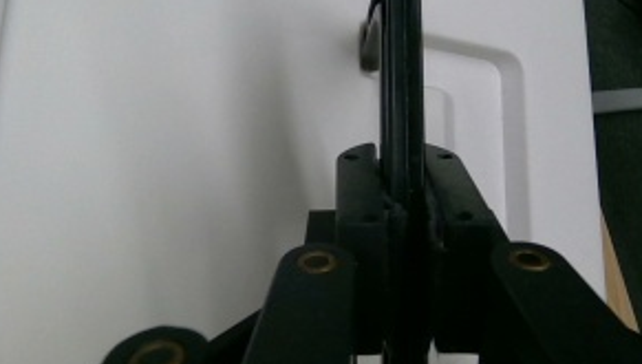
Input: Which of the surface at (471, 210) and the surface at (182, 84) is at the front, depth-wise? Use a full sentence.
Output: Of the surface at (471, 210) and the surface at (182, 84), the shallower in depth is the surface at (471, 210).
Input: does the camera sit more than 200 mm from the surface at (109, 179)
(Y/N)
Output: N.
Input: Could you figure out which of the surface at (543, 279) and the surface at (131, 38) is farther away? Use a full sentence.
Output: Of the pair the surface at (543, 279) and the surface at (131, 38), the one farther out is the surface at (131, 38).
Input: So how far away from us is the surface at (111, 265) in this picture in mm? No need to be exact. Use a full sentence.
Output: The camera is separated from the surface at (111, 265) by 155 mm.
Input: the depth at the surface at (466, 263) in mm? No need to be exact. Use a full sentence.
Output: The camera sees the surface at (466, 263) at a depth of 76 mm.
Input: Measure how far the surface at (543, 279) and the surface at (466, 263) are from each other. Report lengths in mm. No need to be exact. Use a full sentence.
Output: A string stretched from the surface at (543, 279) to the surface at (466, 263) would measure 13 mm.
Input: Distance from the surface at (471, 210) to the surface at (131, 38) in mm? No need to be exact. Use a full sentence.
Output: The surface at (471, 210) lies at a distance from the surface at (131, 38) of about 140 mm.
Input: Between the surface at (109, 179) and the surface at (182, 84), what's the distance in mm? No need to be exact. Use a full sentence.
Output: The segment joining the surface at (109, 179) and the surface at (182, 84) has a length of 41 mm.
